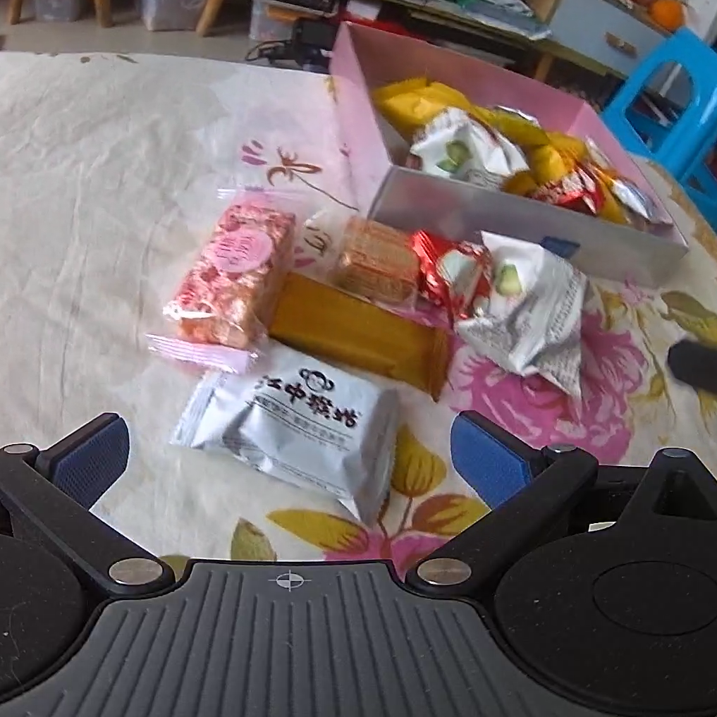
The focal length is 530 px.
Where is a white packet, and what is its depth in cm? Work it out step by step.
Pixel: (301, 421)
Edge pixels: (201, 382), (392, 462)
Apparent span = sqrt((392 - 201)^2 + (462 - 382)^2) = 207 px
True span: about 8.3 cm
Depth = focal length * true span / apparent span = 530 * 8.3 / 207 = 21.3 cm
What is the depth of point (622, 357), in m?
0.277
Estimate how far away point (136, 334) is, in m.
0.221
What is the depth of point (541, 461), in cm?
9.7
